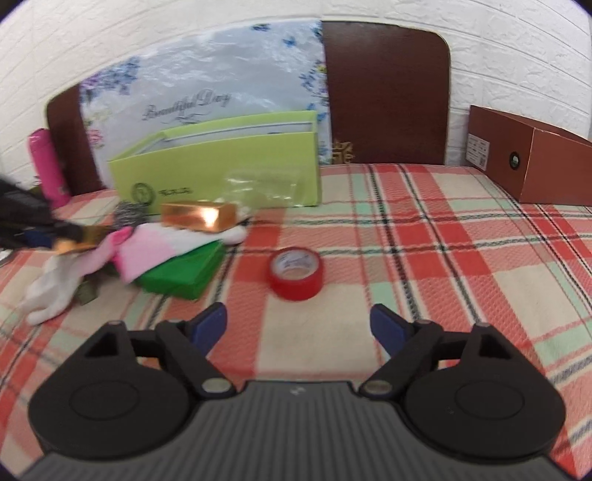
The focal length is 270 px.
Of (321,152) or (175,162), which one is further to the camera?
(321,152)

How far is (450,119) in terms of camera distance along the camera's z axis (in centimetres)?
40.5

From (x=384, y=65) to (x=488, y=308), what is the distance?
373 millimetres

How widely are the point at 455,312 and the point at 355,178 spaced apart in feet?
0.811

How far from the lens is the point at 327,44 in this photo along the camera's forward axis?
0.343 metres

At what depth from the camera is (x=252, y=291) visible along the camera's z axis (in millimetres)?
218

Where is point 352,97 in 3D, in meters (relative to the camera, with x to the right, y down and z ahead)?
(0.088, -0.223, 0.387)

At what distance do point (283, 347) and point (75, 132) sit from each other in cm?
61.8

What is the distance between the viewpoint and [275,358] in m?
0.166

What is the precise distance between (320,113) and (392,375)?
415 mm

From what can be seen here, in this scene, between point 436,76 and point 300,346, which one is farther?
point 436,76

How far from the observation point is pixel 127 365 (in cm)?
5.6

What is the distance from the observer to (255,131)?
417 millimetres

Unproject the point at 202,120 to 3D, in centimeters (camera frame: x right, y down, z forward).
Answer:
(-16.1, -20.1, 41.8)

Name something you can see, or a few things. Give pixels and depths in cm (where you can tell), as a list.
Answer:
- red tape roll [296, 274]: 20.8 cm
- brown box [532, 162]
- green flat box [185, 272]: 21.3 cm

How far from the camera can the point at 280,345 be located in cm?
17.5

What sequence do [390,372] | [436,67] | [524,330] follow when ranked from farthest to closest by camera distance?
[436,67], [524,330], [390,372]

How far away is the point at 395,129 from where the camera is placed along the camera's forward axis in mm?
408
